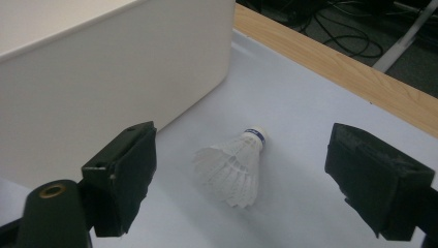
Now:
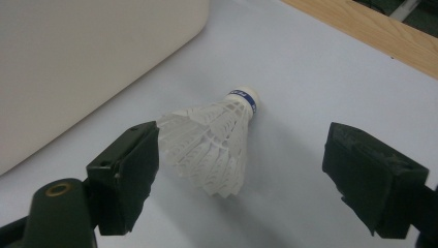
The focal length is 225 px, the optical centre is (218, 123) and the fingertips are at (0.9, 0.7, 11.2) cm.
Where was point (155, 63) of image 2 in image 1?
[187, 109]
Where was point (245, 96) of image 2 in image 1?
[257, 134]
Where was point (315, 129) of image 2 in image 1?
[313, 160]
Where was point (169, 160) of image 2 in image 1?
[201, 180]
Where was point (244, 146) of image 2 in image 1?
[257, 170]
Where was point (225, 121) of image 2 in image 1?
[243, 152]
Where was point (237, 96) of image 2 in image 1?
[251, 134]
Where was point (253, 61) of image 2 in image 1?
[263, 106]
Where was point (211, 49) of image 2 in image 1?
[230, 96]
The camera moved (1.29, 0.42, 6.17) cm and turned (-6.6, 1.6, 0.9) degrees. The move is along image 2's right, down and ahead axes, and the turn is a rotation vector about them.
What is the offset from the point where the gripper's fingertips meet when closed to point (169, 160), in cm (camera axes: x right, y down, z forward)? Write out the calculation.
Same point in image 1: (201, 180)
Lens distortion: small
Corrected for the turn = (201, 180) rotated by (6.6, -1.6, -0.9) degrees = (196, 153)
Disparity in x = 196 - 169 = 27 px
Pixels from centre = 196 - 218 = -22 px
Depth = (focal length * move right - pixels from centre * move ahead) / disparity = (225 * 1.29 - (-22) * 6.17) / 27 = (290.25 - (-135.74)) / 27 = 425.99 / 27 = 15.8 cm
Right of the camera = (x - centre x) * depth / focal length = (169 - 218) * 15.8 / 225 = -3.4 cm
Down from the camera = (y - centre y) * depth / focal length = (160 - 123) * 15.8 / 225 = 2.6 cm
Offset = (right, down, depth) - fingertips = (-3.4, 2.6, 15.8) - (0.9, 0.7, 11.2) = (-4.3, 1.9, 4.6) cm
Between the fingers? no
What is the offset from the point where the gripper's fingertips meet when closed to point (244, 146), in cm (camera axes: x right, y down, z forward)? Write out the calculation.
Same point in image 1: (257, 170)
Lens distortion: small
Corrected for the turn = (257, 170) rotated by (6.6, -1.6, -0.9) degrees = (250, 143)
Disparity in x = 250 - 244 = 6 px, too small to triangulate
Estimated depth ≈ 15.8 cm
Right of the camera = (x - centre x) * depth / focal length = (244 - 218) * 15.8 / 225 = 1.8 cm
Down from the camera = (y - centre y) * depth / focal length = (146 - 123) * 15.8 / 225 = 1.6 cm
Offset = (right, down, depth) - fingertips = (1.8, 1.6, 15.8) - (0.9, 0.7, 11.2) = (0.9, 0.9, 4.6) cm
Between the fingers? no
